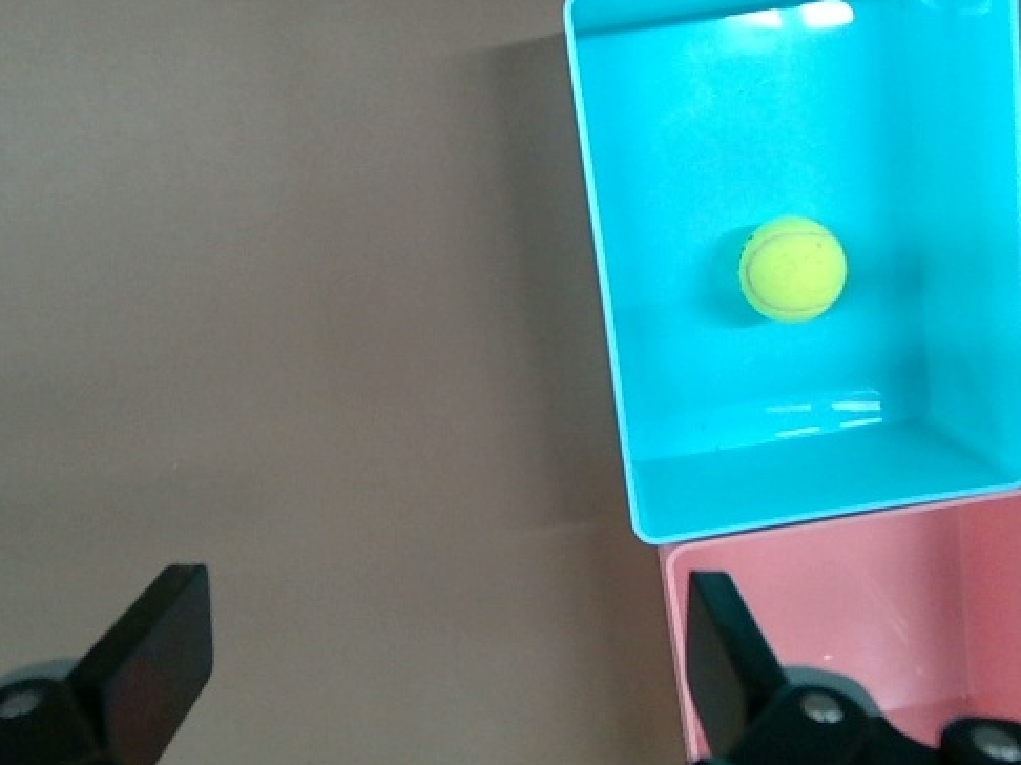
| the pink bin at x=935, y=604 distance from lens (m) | 0.590 |
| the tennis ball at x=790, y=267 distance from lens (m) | 0.489 |
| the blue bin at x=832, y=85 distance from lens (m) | 0.532 |
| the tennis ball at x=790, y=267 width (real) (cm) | 6.2 |
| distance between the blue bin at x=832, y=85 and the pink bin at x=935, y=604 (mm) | 382 |
